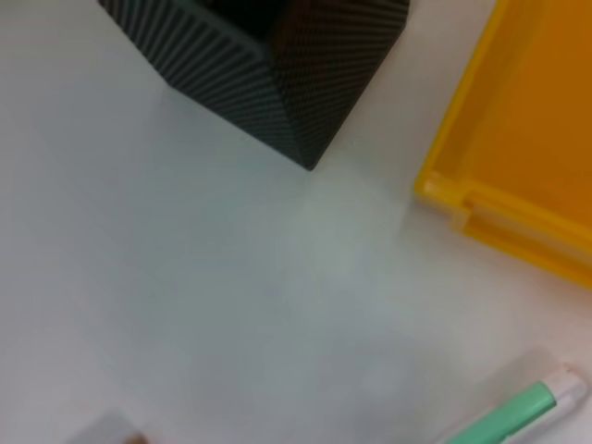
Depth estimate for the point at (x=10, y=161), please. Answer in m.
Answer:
Depth: 0.23 meters.
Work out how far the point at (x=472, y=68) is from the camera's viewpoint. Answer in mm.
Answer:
The point at (x=472, y=68) sits about 121 millimeters away.
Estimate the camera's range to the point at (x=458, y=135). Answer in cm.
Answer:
It's roughly 14 centimeters from the lens.
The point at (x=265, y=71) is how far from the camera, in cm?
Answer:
13 centimeters or so.
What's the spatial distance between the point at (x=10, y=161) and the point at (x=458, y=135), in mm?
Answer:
Best guess: 183 millimeters.
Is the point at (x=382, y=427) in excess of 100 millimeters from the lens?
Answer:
Yep.
